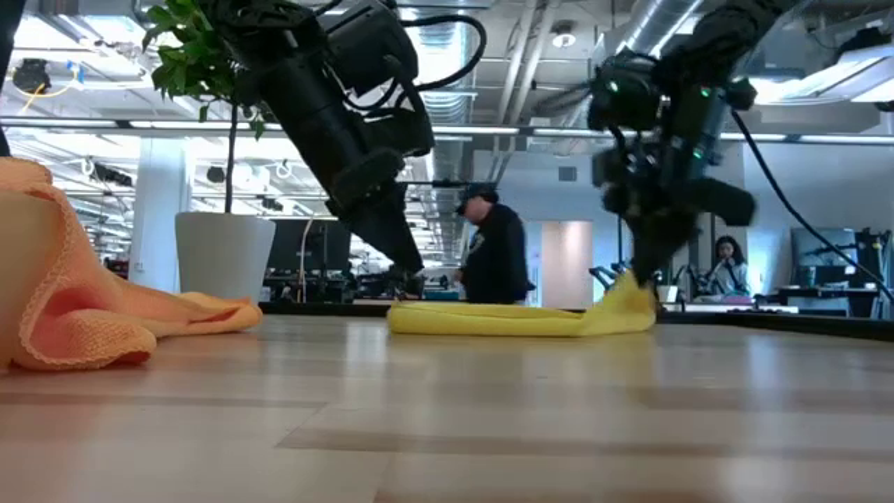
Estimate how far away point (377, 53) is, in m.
0.384
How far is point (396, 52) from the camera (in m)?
0.390
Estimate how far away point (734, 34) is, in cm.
42.1
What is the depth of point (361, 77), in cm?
38.9
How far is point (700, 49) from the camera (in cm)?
43.1
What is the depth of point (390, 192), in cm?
36.4
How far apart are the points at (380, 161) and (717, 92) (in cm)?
33.4
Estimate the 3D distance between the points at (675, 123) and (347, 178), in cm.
32.6
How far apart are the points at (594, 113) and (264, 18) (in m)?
0.327
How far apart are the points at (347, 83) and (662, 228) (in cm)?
32.9
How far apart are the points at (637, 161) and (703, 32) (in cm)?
13.9
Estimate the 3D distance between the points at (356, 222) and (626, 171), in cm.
24.9
